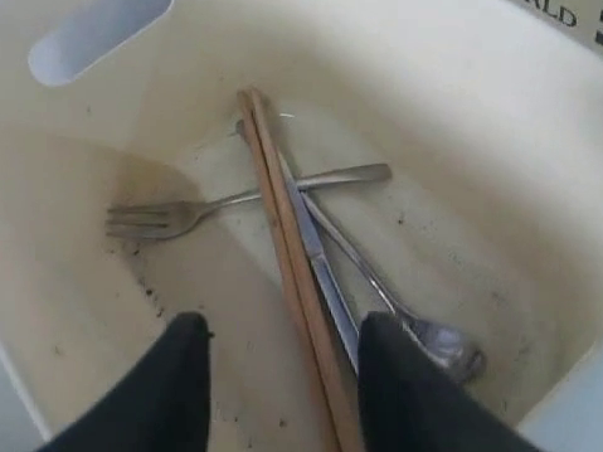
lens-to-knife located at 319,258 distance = 31.1 cm.
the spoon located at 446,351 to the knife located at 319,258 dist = 7.3 cm.
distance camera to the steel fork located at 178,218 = 34.8 cm.
